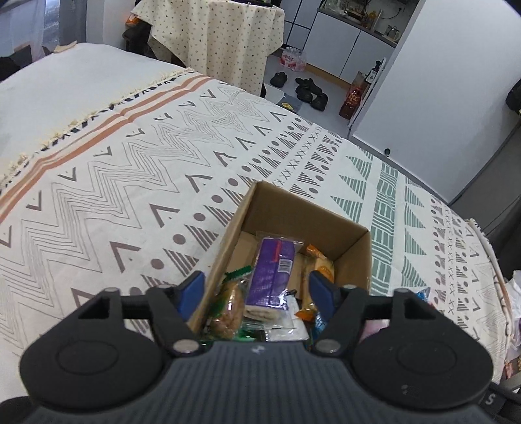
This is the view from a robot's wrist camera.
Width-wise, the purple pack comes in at 1.6 inches.
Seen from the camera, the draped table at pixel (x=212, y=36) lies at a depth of 25.0 inches.
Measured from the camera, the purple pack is 10.3 inches away.
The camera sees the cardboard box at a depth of 11.3 inches.
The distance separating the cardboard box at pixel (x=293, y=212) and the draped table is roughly 28.3 inches.
